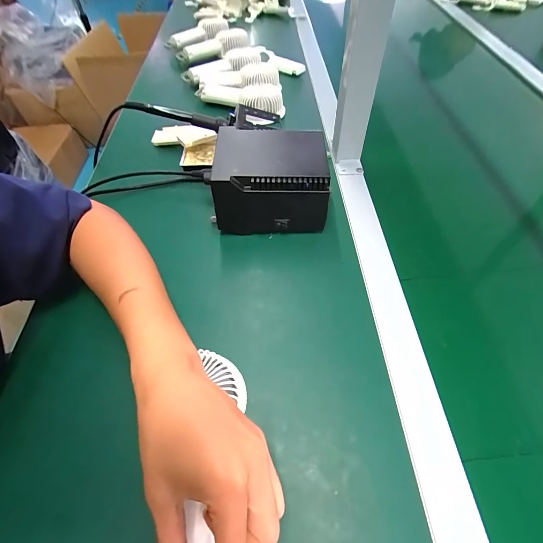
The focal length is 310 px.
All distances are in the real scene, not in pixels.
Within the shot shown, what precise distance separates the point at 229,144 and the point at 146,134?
0.248 meters

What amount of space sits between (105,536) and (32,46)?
238.1 centimetres

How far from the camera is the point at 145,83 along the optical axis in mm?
1001

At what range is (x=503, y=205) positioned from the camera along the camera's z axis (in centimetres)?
54.9

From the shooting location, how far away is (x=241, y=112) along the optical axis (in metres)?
0.512

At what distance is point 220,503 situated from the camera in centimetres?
17.3

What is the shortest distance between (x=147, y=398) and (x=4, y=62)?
2.461m

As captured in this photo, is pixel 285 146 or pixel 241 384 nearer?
pixel 241 384

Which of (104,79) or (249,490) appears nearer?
(249,490)

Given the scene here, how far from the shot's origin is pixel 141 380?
22.0cm

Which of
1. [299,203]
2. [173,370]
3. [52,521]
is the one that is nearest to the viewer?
[173,370]

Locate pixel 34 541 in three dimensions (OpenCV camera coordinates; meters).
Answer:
(-0.189, 0.215, 0.245)

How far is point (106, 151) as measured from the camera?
25.07 inches

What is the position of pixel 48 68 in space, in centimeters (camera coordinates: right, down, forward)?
(-125.2, -114.1, 172.8)

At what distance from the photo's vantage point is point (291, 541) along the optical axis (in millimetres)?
237

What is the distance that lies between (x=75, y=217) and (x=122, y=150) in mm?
366

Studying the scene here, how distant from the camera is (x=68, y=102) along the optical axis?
1.734 meters

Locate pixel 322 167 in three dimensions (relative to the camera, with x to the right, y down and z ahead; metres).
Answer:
(0.059, -0.119, 0.352)

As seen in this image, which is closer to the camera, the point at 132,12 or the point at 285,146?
the point at 285,146

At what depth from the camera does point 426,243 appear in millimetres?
650

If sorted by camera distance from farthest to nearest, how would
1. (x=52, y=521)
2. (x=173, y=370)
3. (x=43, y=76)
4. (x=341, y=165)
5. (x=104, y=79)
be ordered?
(x=43, y=76) > (x=104, y=79) > (x=341, y=165) > (x=52, y=521) > (x=173, y=370)

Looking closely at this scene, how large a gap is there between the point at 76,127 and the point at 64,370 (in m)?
1.960

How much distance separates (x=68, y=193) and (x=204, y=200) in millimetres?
185
